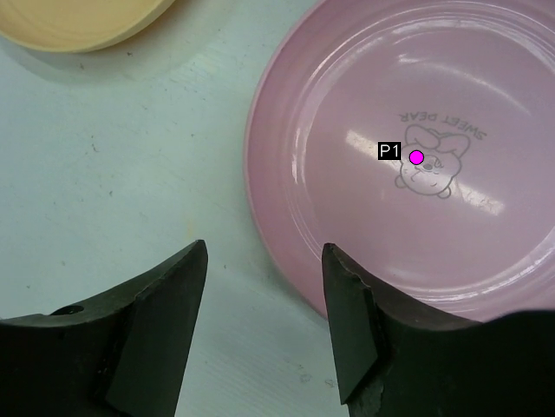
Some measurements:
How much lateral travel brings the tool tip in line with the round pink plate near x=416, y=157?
right: 8.3 centimetres
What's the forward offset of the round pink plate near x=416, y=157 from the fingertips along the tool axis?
6.2 centimetres
